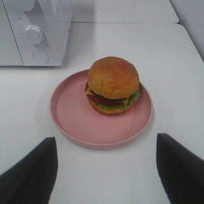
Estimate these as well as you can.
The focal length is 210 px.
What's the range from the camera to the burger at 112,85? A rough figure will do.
Its depth is about 0.39 m.
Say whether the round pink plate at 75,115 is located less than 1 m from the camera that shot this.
yes
